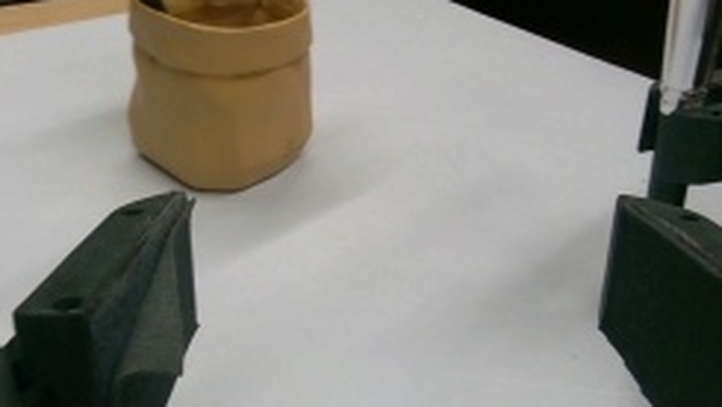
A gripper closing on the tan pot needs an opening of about 7.3 cm.
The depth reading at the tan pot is 25.7 cm.
